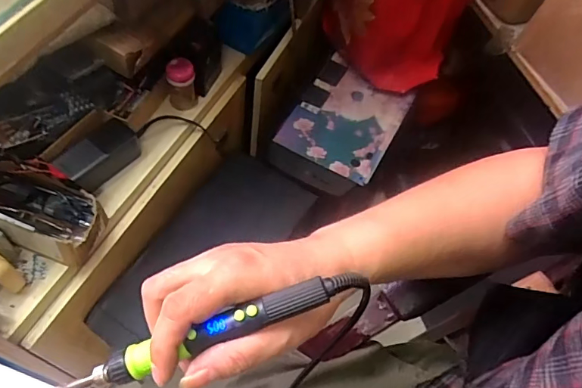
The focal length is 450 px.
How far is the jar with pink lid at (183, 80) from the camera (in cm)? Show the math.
Edges: (177, 57), (186, 110)
Real span ~ 8.8 cm
Span in pixels = sqrt((186 - 177)**2 + (110 - 57)**2) = 54 px
Distance = focal length * real span / span in pixels = 450 * 8.8 / 54 = 73.3 cm
